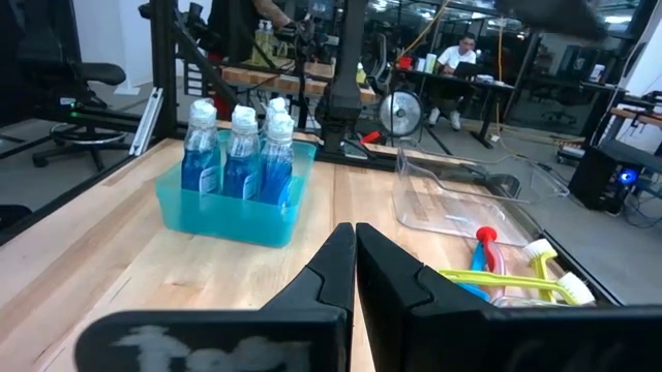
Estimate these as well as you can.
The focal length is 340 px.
**will need to grip the bottle at (242,164), how wide is it
I need it in millimetres. Number only.**
38

**How far back from the lens is the bottle at (242,164), in millimetres? Number only.**
407

**What's the span of the bottle at (242,164) along its longest direction, in millimetres? Number only.**
112

